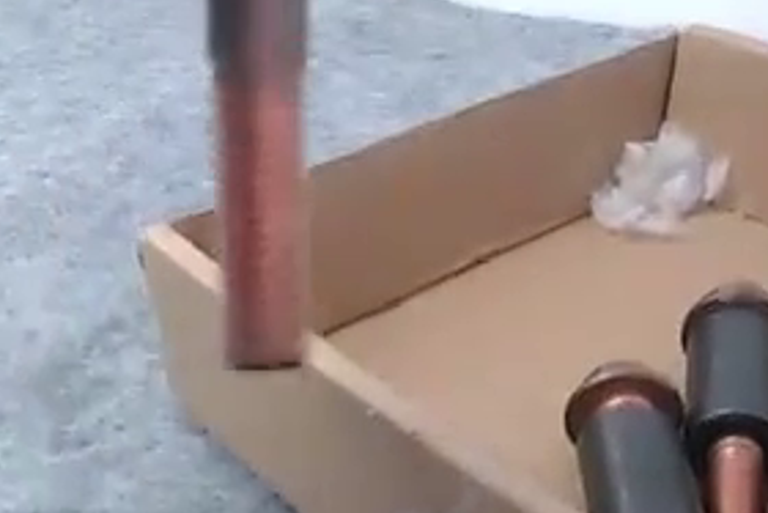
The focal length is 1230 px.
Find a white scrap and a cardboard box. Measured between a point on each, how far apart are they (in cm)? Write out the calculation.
White scrap: pixel (665, 176), depth ≈ 29.6 cm
Cardboard box: pixel (470, 292), depth ≈ 28.4 cm
Gap across the image ≈ 5.6 cm
Depth gap = 29.6 - 28.4 = 1.2 cm
Total distance = √(gap across the image² + depth gap²) = √(5.6² + 1.2²) = 5.7 cm
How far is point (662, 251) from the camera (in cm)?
28.9
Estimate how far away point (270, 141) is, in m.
0.116
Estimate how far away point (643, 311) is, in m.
0.271
